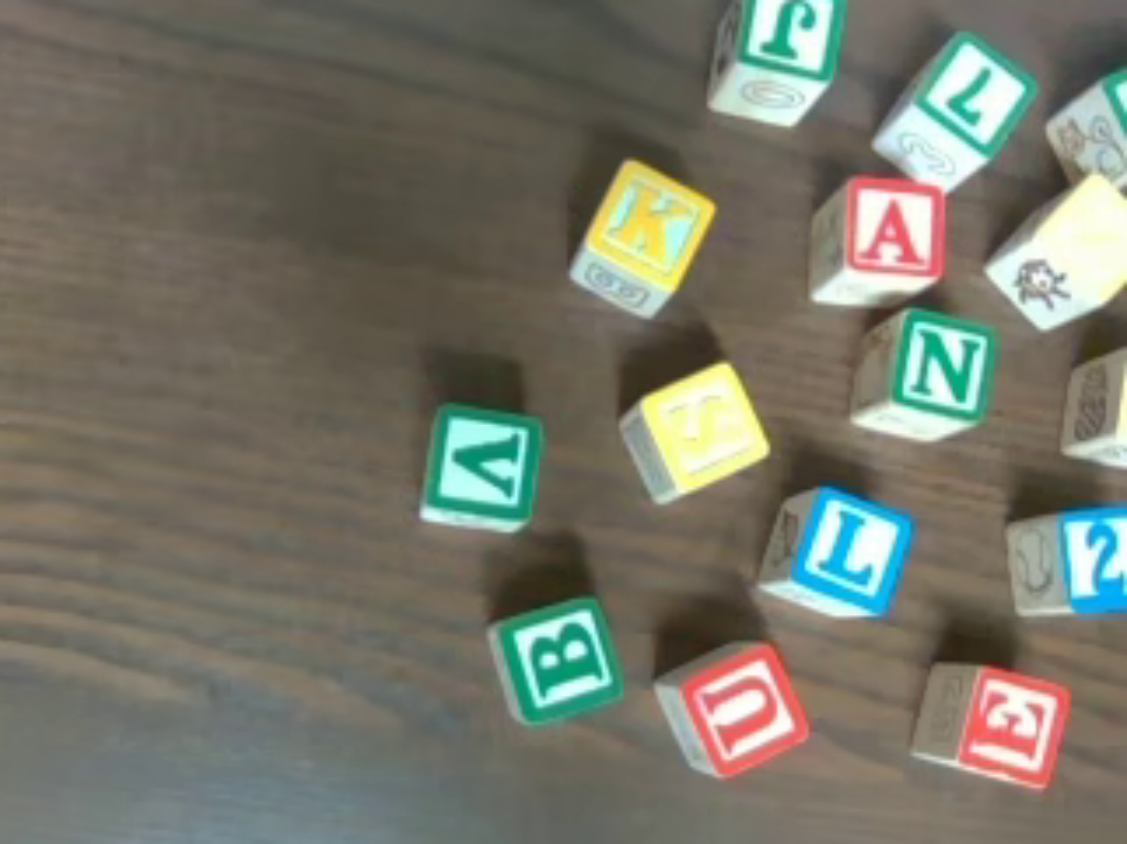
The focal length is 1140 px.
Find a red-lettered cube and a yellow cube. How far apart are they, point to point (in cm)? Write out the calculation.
Red-lettered cube: pixel (729, 695), depth: about 32.4 cm
Yellow cube: pixel (691, 432), depth: about 32.7 cm
Offset across the image: about 7.6 cm
Depth offset = 32.7 - 32.4 = 0.3 cm
Straight-line distance = sqrt(offset across the image^2 + depth offset^2) = sqrt(7.6^2 + 0.3^2) = 7.6 cm
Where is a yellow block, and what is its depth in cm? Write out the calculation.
Location: (645, 236)
Edge pixels: (602, 203), (699, 252)
Apparent span = sqrt((699 - 602)^2 + (252 - 203)^2) = 109 px
Physical span: about 3.1 cm
Distance = focal length * physical span / apparent span = 1140 * 3.1 / 109 = 32.4 cm
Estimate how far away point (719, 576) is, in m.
0.357
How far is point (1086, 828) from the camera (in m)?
0.363
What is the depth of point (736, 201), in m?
0.363
